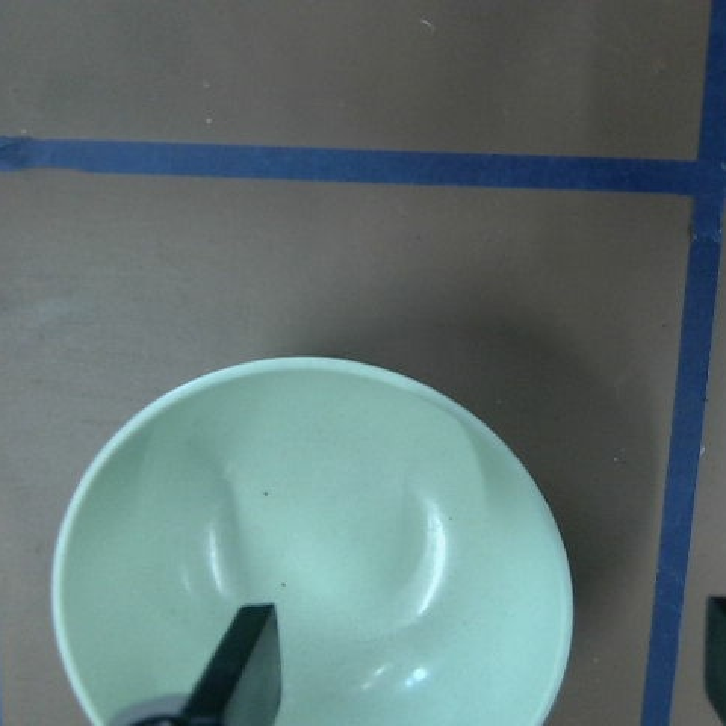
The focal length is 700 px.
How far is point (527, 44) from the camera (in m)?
0.209
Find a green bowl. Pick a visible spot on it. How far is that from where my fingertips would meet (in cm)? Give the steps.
Where the fingertips would meet: at (487, 616), depth: about 16.0 cm
Green bowl: at (319, 487), depth: about 22.7 cm
Forward = object depth - fingertip depth = 22.7 - 16.0 = 6.7 cm
Right of the fingertips: about -4.9 cm
Down from the fingertips: about -1.7 cm
Straight-line distance = sqrt(forward^2 + right^2 + down^2) = sqrt(6.7^2 + (-4.9)^2 + (-1.7)^2) = 8.5 cm
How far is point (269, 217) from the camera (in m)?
0.219
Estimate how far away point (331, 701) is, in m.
0.224
